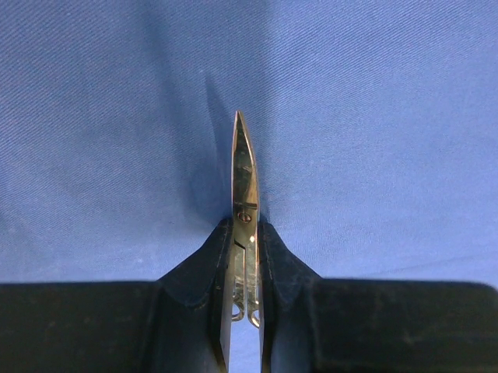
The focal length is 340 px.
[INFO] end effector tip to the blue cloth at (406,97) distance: 8.3 centimetres.
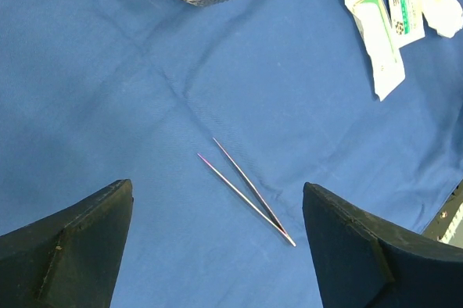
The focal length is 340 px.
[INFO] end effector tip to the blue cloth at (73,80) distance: 12.6 centimetres.
